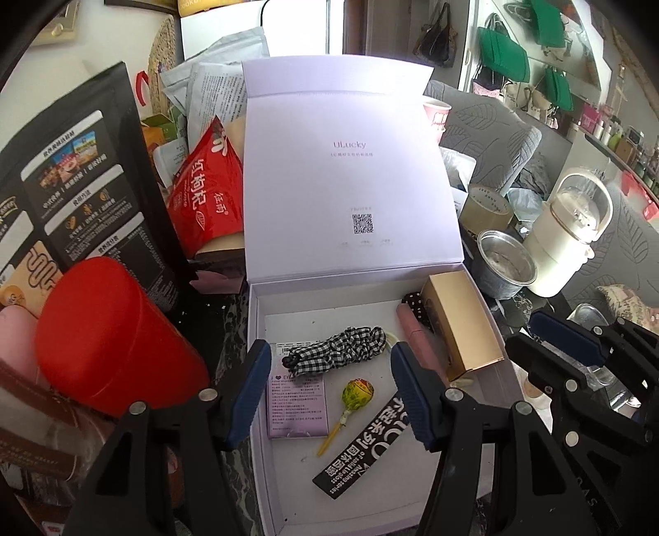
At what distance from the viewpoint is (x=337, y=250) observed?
233 mm

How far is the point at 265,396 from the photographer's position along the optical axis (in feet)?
0.640

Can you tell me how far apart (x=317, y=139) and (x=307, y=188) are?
0.199 ft

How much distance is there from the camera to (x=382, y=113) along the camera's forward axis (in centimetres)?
24.9

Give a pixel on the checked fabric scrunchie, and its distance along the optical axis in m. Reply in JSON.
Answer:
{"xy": [342, 353], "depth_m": 0.212}

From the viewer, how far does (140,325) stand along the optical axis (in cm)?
12.0

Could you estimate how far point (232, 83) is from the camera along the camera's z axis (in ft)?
0.844

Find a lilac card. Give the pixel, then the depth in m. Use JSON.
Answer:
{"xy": [297, 406], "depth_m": 0.189}

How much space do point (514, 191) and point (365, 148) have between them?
1.737 m

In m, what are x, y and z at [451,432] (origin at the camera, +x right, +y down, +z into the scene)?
(0.038, 0.047, 0.060)

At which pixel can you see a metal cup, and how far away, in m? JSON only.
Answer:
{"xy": [507, 263], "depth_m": 0.305}

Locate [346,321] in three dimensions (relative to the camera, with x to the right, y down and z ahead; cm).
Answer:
(1.9, 4.5, 26.4)

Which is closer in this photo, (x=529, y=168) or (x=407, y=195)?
(x=407, y=195)

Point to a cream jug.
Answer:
(569, 234)

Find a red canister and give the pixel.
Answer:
(111,334)

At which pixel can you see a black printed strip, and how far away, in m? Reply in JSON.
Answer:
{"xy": [367, 450], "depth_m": 0.167}

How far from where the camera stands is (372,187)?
9.44 inches

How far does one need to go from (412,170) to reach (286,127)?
146 mm

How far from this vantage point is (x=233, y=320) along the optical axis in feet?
0.871

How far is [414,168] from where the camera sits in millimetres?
247

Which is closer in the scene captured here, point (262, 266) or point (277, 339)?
point (262, 266)

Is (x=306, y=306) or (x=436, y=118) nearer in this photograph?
(x=306, y=306)

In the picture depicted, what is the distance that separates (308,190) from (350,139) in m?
0.078
